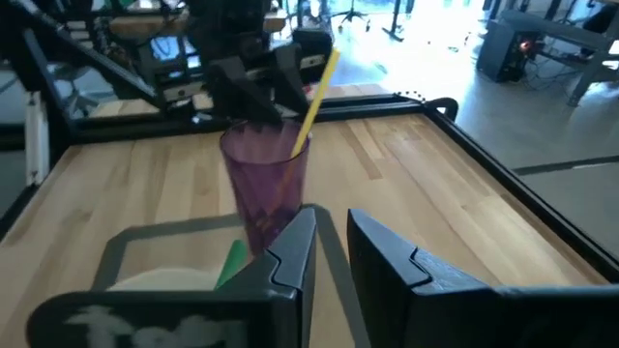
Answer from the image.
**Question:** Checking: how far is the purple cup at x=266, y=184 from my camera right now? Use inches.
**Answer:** 11.7 inches

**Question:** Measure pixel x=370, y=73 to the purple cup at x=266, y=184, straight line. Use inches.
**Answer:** 118.1 inches

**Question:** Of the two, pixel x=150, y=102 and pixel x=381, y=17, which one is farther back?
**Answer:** pixel x=381, y=17

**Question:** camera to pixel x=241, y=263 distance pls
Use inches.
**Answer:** 11.0 inches

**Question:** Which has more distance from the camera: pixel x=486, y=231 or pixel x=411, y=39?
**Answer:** pixel x=411, y=39

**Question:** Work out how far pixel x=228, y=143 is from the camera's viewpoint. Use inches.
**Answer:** 12.5 inches

